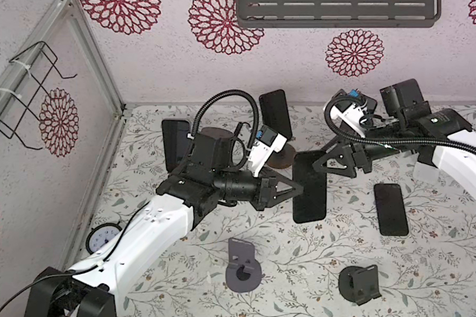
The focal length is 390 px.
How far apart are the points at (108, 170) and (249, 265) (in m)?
0.538
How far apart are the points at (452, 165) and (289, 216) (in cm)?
50.7
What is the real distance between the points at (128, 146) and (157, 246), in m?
0.683
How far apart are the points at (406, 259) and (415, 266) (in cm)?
2.6
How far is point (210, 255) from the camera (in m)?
0.927
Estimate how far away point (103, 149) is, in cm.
119.5
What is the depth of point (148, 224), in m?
0.532
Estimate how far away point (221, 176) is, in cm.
68.7
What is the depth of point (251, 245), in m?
0.809
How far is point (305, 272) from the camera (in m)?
0.899
